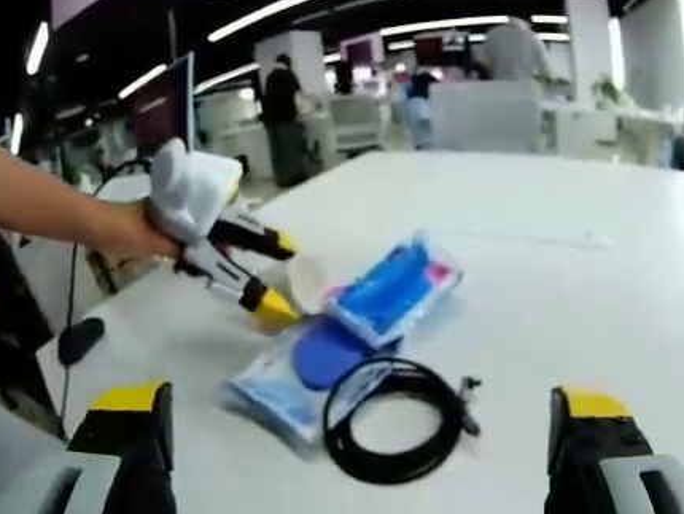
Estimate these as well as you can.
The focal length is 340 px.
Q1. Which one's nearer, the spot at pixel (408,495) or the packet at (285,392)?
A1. spot at pixel (408,495)

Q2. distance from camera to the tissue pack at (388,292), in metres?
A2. 0.344

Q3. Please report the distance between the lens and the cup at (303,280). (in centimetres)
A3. 35.8

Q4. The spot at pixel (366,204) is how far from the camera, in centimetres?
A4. 70.5

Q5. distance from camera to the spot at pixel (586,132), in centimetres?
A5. 225.4

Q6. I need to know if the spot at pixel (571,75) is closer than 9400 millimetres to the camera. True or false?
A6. true

